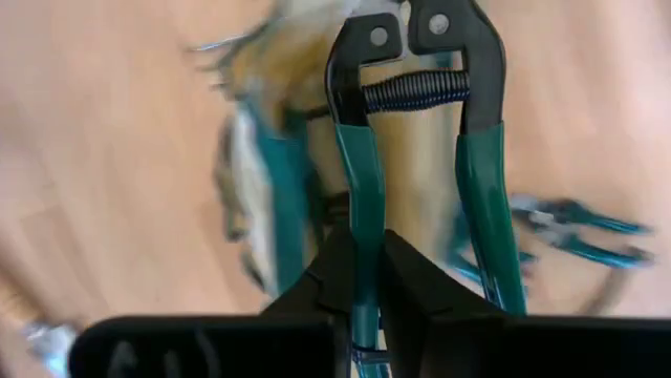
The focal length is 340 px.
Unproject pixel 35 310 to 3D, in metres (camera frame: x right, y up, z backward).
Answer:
(-0.237, -0.098, -0.267)

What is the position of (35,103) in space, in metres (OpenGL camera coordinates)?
(-0.234, 0.065, -0.263)

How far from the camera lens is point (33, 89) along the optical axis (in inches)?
10.34

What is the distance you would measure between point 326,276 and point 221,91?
0.816ft

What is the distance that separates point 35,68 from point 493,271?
13.53 inches

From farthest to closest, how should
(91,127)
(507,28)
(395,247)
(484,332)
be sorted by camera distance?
(507,28), (91,127), (395,247), (484,332)

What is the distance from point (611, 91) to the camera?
33.1cm

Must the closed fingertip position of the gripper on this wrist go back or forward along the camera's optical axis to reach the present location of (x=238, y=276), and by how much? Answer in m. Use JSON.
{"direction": "forward", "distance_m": 0.183}

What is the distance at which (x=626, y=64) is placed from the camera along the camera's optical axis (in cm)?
33.2

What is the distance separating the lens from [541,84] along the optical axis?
0.321 meters

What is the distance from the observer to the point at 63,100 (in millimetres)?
266

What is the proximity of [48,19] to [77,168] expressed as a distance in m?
0.116

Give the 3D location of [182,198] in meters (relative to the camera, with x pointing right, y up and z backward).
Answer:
(-0.126, -0.010, -0.283)

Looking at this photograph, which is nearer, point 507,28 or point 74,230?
point 74,230

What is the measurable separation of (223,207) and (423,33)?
236mm

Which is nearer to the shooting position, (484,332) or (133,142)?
(484,332)

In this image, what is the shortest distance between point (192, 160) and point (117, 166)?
0.059 m

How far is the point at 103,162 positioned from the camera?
0.894 ft

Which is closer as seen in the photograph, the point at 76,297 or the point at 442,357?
the point at 442,357

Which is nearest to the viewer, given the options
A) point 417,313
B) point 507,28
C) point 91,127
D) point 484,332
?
point 484,332

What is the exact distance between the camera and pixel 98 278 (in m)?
0.277

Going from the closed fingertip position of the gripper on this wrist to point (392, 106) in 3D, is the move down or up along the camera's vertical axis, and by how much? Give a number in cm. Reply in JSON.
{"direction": "up", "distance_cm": 4.0}

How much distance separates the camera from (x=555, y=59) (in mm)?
321

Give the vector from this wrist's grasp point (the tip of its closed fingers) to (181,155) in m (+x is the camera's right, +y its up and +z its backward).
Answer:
(-0.136, 0.044, -0.171)

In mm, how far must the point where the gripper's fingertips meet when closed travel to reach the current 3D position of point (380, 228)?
16

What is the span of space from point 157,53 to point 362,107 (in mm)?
250

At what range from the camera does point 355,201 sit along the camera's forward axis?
0.095 meters
